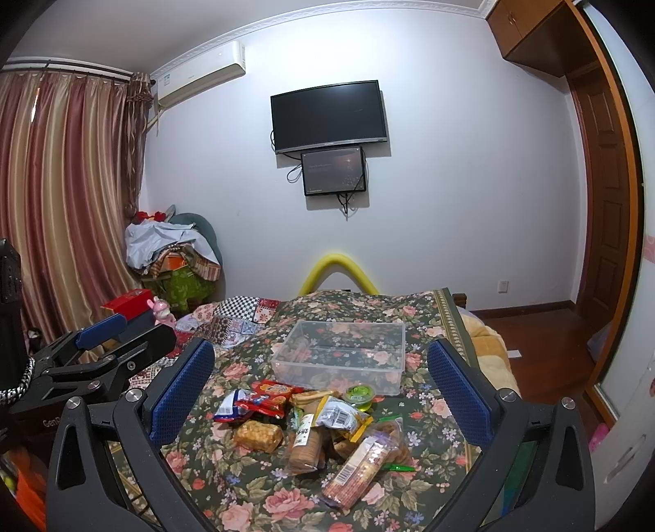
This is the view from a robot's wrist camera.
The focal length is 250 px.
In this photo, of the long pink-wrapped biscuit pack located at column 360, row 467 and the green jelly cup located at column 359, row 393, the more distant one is the green jelly cup.
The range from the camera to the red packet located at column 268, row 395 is 41cm.
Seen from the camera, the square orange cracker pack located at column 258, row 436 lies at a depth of 33cm.
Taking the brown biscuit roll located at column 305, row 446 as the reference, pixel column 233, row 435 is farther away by 10cm.
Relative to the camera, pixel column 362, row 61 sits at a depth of 124cm.
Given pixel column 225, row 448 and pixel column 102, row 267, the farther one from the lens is pixel column 102, row 267.
